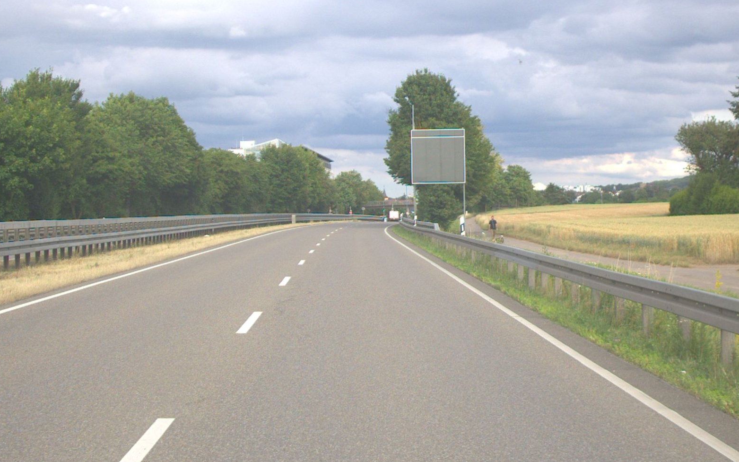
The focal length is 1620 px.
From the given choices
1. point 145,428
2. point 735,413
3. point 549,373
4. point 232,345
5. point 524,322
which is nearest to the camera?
point 145,428

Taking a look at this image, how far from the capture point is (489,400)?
12887mm

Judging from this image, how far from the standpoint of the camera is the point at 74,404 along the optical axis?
1253 cm

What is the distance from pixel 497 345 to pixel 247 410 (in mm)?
6259

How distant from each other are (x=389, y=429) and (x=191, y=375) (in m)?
4.17

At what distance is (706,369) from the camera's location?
1552 centimetres

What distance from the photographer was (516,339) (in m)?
19.1

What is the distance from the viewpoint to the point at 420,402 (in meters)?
12.8

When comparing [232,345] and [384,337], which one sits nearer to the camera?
[232,345]

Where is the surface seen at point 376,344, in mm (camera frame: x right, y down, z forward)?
(75, 1268, 18123)

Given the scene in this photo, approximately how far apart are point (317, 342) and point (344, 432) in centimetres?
755

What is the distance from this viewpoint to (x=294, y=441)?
10678mm

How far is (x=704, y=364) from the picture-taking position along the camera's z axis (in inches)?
627

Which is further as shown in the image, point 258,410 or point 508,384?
point 508,384

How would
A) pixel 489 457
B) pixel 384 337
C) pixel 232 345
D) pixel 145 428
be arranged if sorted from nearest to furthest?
pixel 489 457 → pixel 145 428 → pixel 232 345 → pixel 384 337

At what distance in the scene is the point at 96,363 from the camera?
15.8 metres

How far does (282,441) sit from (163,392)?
3004 millimetres

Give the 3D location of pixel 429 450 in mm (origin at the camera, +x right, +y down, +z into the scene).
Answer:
(375, 1379, 10251)

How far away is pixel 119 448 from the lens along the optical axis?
33.6ft

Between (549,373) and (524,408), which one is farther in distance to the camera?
(549,373)

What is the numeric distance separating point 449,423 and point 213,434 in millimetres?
1713

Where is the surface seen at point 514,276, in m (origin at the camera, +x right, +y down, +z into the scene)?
(3.01, 0.95, 33.66)

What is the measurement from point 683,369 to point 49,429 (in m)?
6.80
